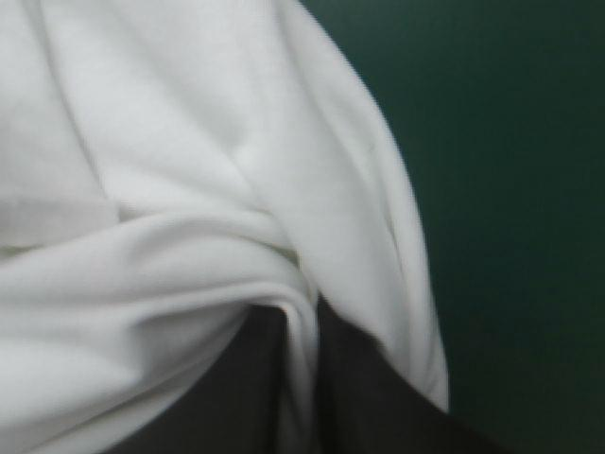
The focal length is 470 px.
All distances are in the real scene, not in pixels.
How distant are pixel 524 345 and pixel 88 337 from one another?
4.39 inches

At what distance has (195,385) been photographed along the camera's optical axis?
0.250 feet

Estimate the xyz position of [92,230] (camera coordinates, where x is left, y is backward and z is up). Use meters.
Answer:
(0.045, -0.102, -0.006)

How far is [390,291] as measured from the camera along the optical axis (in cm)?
10.2

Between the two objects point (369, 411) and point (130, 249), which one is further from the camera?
point (130, 249)

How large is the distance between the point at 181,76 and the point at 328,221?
1.81 inches

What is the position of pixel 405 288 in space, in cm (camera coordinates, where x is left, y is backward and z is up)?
(-2.4, -10.7, -2.0)

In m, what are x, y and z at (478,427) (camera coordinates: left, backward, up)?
(-0.050, -0.132, -0.062)

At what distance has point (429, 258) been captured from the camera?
124 millimetres

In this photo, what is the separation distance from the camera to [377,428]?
2.51 inches

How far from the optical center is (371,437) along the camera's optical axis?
6.1cm

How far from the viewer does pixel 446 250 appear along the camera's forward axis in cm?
12.4

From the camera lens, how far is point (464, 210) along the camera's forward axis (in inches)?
4.86

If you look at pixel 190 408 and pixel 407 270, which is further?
pixel 407 270

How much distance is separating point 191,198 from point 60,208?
1.08 inches

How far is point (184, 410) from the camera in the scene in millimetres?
68

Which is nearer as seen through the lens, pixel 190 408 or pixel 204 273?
pixel 190 408

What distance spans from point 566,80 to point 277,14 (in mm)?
77

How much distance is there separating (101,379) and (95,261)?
0.081 ft

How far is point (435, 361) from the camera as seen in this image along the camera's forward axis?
0.11 meters

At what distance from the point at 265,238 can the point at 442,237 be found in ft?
0.16
